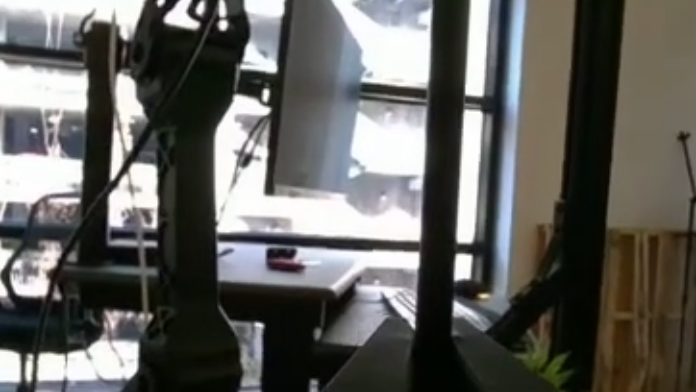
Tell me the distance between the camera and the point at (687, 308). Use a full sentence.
From the look of it, the point at (687, 308) is 11.0 feet from the camera.
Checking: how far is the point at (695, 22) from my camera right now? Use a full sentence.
The scene depth at the point at (695, 22) is 10.2 feet.
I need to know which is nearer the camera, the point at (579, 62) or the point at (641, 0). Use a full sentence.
Of the point at (579, 62) and the point at (641, 0), the shallower in depth is the point at (579, 62).
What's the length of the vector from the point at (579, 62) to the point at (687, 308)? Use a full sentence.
Measured point to point, the point at (579, 62) and the point at (687, 308) are 10.9 feet apart.
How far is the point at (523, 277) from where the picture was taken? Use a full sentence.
The distance from the camera to the point at (523, 277) is 10.8 feet.
